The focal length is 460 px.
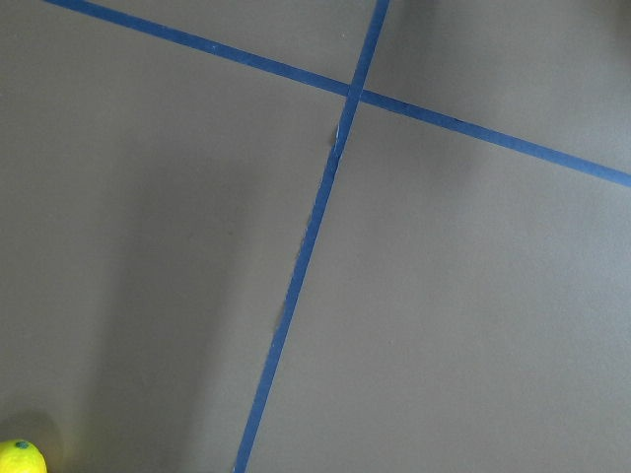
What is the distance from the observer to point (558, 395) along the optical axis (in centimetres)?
38.8

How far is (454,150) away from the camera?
0.378 metres

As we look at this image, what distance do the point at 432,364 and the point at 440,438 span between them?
2.48 inches

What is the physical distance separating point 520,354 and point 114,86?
1.309 ft

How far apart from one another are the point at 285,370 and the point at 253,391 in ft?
0.102

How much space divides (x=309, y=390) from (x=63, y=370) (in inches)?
7.78

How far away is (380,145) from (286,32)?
119 mm

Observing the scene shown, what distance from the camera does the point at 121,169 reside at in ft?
1.195

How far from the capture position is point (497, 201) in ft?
1.251

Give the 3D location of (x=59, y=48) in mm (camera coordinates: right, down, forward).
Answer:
(-204, -148, 360)

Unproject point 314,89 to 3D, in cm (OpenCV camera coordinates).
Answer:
(-0.2, -11.9, 37.1)

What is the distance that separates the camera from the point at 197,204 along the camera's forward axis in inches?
14.48

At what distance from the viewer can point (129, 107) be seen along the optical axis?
1.193ft

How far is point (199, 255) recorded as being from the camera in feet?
1.209

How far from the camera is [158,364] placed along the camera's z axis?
36.8 centimetres

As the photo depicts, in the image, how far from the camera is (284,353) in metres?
0.374

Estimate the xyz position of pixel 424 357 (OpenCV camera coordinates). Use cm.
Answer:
(9.0, 10.2, 38.0)

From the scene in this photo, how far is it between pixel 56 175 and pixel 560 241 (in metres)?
0.416
